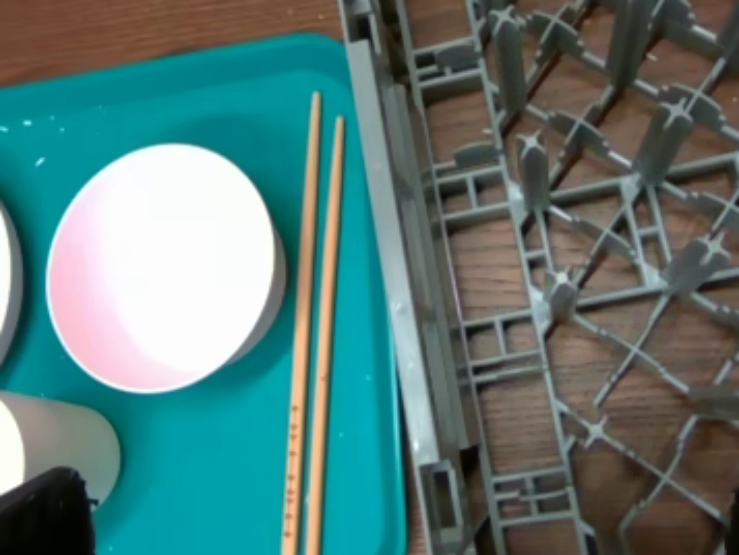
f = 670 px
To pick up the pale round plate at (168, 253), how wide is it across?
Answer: Around 4.6 inches.
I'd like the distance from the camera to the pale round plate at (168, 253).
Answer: Around 14.2 inches.
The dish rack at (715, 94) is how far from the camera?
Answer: Around 12.9 inches.
